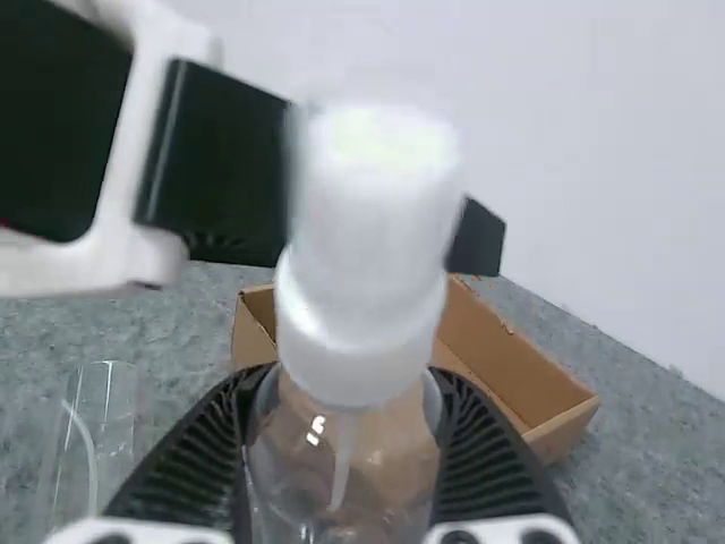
Operator: Find the distance between the spot at pixel (644, 249) and the camera.
Robot: 0.416 m
Operator: Find the distance between the spot at pixel (455, 287) and the camera.
Robot: 0.357 m
Operator: Find the distance between the spot at pixel (220, 171) and the camera.
Robot: 0.084 m
Operator: Find the distance between the spot at pixel (419, 479) and the camera.
Robot: 0.103 m
